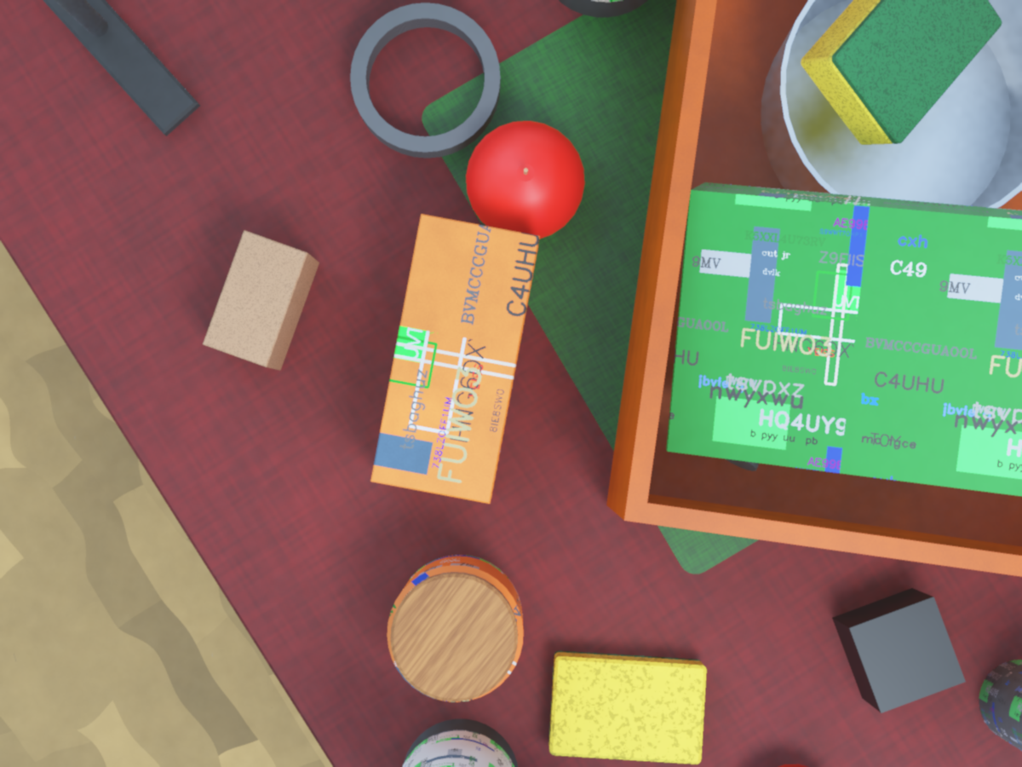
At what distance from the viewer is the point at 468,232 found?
984 mm

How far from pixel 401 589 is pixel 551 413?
0.15 meters

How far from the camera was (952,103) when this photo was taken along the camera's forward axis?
42.20 inches

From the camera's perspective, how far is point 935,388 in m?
0.90

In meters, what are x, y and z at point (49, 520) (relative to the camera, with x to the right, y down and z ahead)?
(-0.483, 0.143, 1.728)

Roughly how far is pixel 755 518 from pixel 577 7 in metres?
0.37

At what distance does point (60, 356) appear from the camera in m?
1.73

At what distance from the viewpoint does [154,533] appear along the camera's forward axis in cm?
172.7

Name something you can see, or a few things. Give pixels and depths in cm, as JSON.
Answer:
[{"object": "box", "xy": [261, 301], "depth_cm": 101.3}, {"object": "block", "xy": [898, 649], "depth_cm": 101.5}]

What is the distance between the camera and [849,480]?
1.07m

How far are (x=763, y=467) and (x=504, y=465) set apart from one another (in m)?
0.17

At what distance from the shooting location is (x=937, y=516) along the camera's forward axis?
106.9 cm

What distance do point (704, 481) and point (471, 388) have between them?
0.18m

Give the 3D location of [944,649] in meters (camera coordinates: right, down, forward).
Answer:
(0.266, 0.164, 1.015)

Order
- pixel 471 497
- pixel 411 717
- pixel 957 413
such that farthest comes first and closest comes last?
pixel 411 717 → pixel 471 497 → pixel 957 413

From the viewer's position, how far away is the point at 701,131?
3.528 feet

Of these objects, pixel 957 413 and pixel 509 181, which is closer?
pixel 957 413

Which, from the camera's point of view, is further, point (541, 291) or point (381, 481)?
point (541, 291)
